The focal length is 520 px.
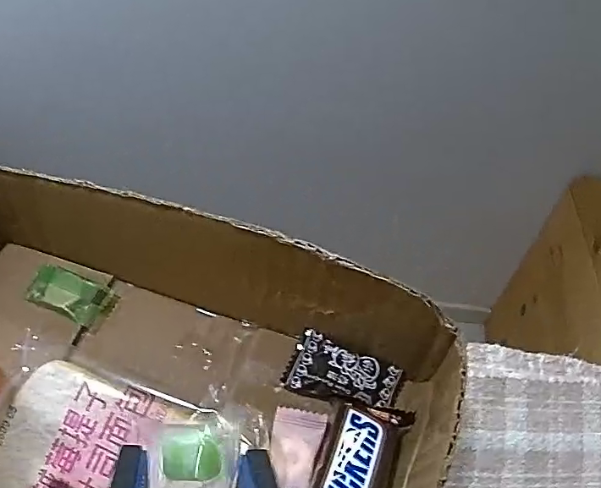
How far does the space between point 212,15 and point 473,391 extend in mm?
489

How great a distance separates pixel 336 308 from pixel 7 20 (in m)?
0.58

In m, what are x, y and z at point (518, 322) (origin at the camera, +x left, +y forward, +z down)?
(-0.387, 0.853, 0.121)

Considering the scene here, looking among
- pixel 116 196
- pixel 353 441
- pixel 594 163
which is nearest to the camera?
pixel 353 441

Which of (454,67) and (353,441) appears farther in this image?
(454,67)

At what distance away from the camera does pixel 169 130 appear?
70.0 centimetres

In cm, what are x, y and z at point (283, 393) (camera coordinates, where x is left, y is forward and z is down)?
(0.7, 22.5, 6.6)

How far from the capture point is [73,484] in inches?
6.38

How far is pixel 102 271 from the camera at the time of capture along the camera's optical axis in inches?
10.19

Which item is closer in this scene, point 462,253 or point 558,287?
point 558,287

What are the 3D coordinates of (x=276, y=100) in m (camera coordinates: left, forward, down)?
(0.025, 0.652, -0.184)

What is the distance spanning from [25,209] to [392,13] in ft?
1.50

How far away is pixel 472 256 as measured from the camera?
0.88 m

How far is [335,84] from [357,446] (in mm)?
516

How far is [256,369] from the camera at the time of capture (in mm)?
232

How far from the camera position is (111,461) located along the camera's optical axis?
0.17 meters

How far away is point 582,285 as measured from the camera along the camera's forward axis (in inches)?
25.54

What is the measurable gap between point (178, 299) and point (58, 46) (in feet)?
1.61

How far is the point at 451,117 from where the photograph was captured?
25.68 inches

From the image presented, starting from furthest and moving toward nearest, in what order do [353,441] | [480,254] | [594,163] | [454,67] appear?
1. [480,254]
2. [594,163]
3. [454,67]
4. [353,441]

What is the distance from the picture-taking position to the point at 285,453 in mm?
203

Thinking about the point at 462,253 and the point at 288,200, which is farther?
the point at 462,253

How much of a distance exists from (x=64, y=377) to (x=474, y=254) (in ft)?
2.60
